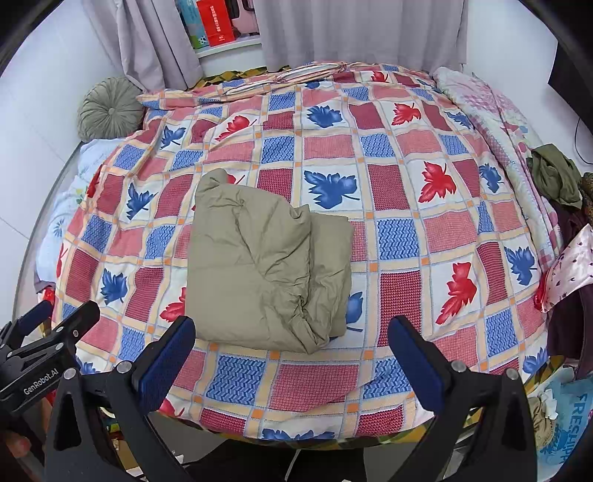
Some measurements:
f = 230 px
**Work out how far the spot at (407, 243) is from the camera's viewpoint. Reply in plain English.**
The distance between the lens and the spot at (407, 243) is 45.6 centimeters.

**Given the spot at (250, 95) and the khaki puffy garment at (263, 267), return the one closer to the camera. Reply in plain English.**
In the depth comparison of the spot at (250, 95) and the khaki puffy garment at (263, 267), the closer one is the khaki puffy garment at (263, 267).

